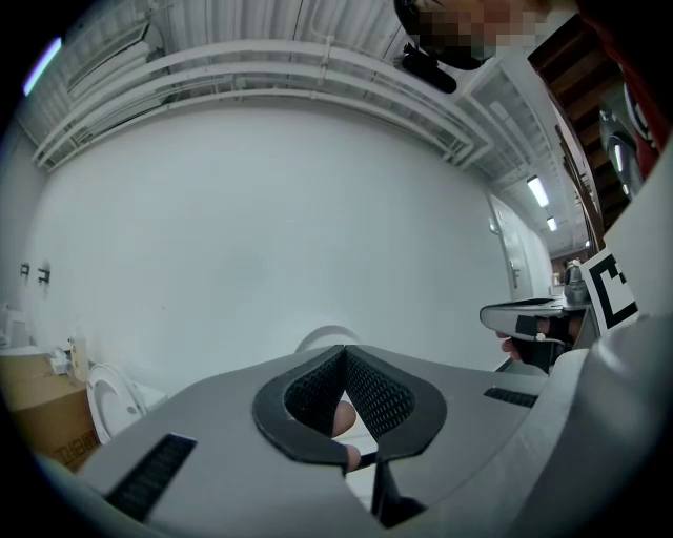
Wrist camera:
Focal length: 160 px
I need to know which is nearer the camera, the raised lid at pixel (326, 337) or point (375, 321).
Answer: raised lid at pixel (326, 337)
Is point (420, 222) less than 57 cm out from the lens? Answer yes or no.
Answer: no
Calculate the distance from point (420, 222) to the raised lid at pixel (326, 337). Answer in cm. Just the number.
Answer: 89.4
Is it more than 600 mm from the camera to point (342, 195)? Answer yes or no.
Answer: yes
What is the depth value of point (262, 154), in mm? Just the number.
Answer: 761
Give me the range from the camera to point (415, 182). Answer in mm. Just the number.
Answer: 1056
